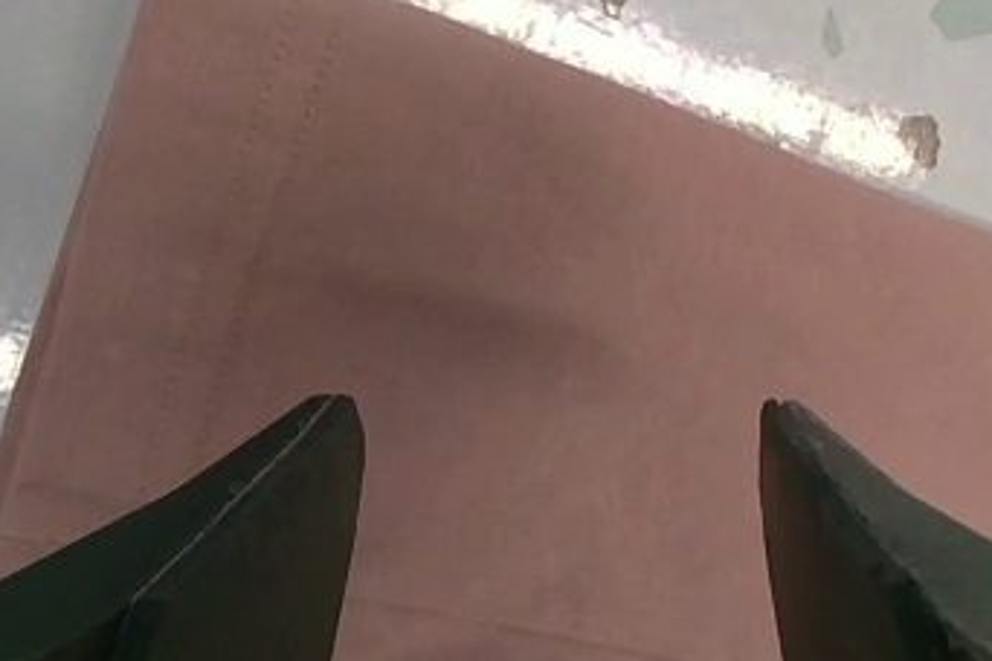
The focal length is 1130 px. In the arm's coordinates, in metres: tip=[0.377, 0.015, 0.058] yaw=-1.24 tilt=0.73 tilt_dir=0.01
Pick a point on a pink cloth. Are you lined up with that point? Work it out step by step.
Pink cloth: at (558, 279)
Spot straight below the gripper: (490, 334)
Gap right in the image ≈ 0.012 m
Gap up in the image ≈ 0.008 m
Image right, in the arm's axes = (cos(yaw), sin(yaw)) = (cos(-1.24), sin(-1.24)) = (0.325, -0.946)
Image up, in the arm's axes = (-sin(yaw), cos(yaw)) = (0.946, 0.325)
Move = gap right × image right + gap up × image up = 0.012 × (0.325, -0.946) + 0.008 × (0.946, 0.325) = (0.011, -0.009) m
Target = tip + move = (0.377, 0.015) + (0.011, -0.009) = (0.388, 0.006) m
Distance to move = √(0.011² + (-0.009)²) = 0.014 m
Lined up (within 0.02 m)? 0.014 < 0.02, so yes
